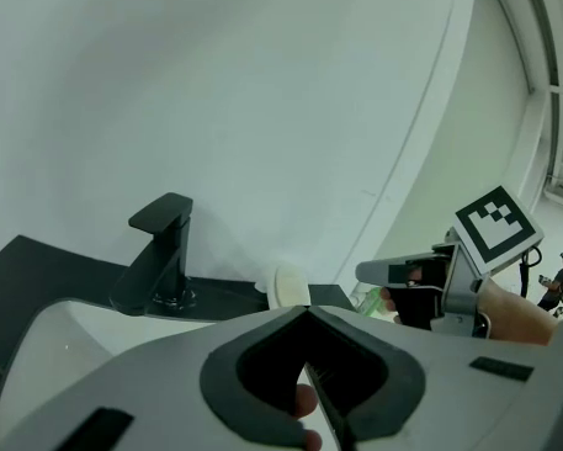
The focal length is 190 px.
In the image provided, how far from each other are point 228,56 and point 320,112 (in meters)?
0.162

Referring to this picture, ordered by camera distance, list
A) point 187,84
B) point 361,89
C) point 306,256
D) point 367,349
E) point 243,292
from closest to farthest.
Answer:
point 367,349
point 187,84
point 361,89
point 243,292
point 306,256

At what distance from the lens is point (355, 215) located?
382 millimetres

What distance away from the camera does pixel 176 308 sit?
282mm

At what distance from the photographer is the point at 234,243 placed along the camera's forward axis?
0.341m

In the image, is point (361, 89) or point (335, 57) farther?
point (361, 89)

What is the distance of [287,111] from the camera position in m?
0.254

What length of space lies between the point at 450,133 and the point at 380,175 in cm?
53.8

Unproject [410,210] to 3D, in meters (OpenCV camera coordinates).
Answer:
(0.527, -0.060, 0.651)

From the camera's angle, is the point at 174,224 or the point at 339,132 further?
the point at 339,132

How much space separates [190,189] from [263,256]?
185mm

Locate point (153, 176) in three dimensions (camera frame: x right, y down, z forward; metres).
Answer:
(-0.195, -0.071, 0.252)

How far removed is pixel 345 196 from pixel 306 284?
0.195 m

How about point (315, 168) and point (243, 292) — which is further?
point (243, 292)

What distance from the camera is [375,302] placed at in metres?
0.750

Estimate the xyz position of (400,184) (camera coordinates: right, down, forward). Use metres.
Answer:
(0.275, -0.095, 0.371)

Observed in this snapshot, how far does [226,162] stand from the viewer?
0.271m

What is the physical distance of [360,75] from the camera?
0.792 feet

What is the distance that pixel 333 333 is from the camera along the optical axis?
0.078 m

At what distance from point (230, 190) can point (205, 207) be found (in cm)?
5.1

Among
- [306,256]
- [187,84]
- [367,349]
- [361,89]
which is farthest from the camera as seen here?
[306,256]

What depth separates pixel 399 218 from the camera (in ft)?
2.149

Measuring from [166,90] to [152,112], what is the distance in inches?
1.43
